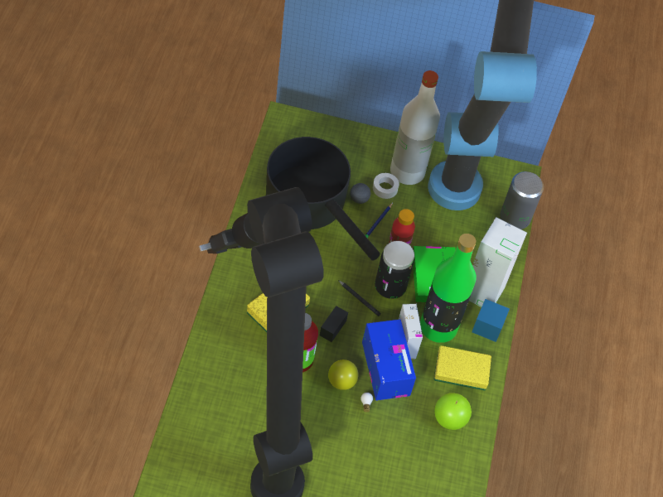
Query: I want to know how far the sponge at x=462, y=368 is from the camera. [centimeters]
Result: 234 centimetres
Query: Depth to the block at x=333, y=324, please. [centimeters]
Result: 236 centimetres
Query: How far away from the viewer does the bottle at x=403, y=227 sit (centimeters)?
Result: 243 centimetres
